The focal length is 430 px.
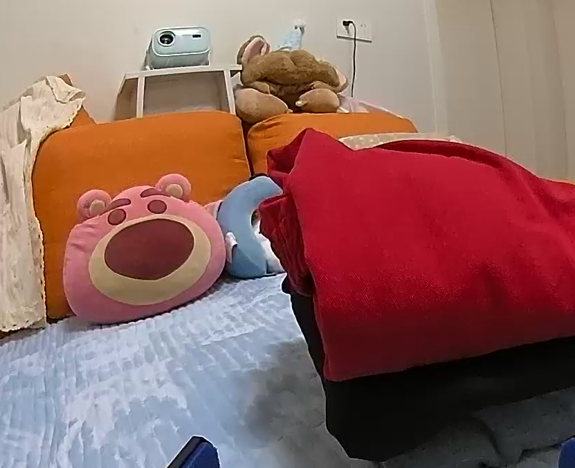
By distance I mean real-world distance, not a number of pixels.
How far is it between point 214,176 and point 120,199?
31.2 centimetres

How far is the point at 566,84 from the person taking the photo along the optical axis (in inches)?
86.48

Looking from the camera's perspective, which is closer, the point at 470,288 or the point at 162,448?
the point at 470,288

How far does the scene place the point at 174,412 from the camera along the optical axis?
350mm

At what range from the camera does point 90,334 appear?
720 mm

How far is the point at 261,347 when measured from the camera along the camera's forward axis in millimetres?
461

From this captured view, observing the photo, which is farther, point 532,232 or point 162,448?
point 162,448

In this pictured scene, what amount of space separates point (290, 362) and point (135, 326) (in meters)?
0.40

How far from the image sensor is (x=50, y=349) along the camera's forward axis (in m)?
0.67

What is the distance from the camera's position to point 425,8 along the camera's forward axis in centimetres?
176.6

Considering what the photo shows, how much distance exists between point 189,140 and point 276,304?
55.9cm

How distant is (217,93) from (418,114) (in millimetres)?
926

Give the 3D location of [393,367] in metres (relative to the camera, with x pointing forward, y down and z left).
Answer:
(0.187, 0.062, -0.049)

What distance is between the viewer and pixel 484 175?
0.24m

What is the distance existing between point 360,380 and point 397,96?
66.52 inches

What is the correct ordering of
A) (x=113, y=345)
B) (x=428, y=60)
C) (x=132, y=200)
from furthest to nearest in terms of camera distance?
(x=428, y=60) → (x=132, y=200) → (x=113, y=345)

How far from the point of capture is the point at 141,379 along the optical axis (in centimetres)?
43.4

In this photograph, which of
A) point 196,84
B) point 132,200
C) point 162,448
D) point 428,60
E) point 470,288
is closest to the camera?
point 470,288

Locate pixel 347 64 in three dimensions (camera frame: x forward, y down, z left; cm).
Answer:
(158.6, -67.8, -20.3)

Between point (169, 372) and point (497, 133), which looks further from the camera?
point (497, 133)

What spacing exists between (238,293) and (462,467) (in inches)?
25.60

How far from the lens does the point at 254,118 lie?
1.22m

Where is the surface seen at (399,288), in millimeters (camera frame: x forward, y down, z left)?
(183, 24, -49)
